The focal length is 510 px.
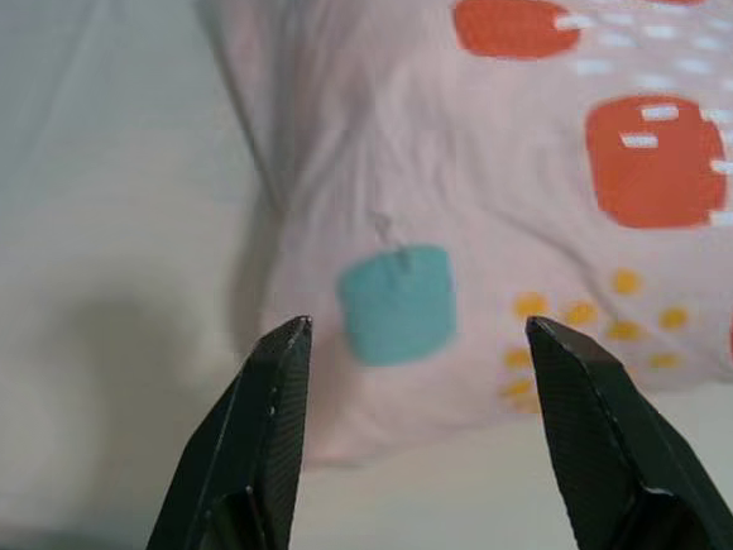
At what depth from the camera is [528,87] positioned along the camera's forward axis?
23.8 centimetres

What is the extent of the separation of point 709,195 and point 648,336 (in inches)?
2.89

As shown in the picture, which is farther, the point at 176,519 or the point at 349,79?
the point at 349,79

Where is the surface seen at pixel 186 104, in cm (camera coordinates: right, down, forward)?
(-14.2, -13.6, 40.9)

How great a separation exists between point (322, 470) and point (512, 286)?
16.7 centimetres

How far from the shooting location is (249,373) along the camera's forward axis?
0.289 feet

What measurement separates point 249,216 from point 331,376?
17.8 cm

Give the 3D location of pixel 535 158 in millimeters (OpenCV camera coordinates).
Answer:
(76, -52, 229)

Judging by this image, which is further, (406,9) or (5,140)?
(5,140)

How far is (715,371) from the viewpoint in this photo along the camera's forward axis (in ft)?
0.93

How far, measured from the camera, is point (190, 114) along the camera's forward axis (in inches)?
15.97

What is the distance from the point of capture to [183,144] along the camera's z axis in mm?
395

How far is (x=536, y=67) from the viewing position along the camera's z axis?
0.24 meters

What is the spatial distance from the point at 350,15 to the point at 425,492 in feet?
0.89

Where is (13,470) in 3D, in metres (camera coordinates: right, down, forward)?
(-0.212, 0.118, 0.317)

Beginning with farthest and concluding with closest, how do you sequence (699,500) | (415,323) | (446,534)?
(446,534), (415,323), (699,500)

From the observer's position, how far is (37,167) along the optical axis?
0.38 metres

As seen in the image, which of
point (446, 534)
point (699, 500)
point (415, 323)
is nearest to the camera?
point (699, 500)

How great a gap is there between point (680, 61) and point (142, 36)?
402 mm

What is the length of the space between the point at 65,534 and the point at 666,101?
0.41 m

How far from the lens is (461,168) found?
0.23 metres

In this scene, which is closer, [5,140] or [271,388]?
[271,388]

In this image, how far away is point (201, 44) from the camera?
433 millimetres
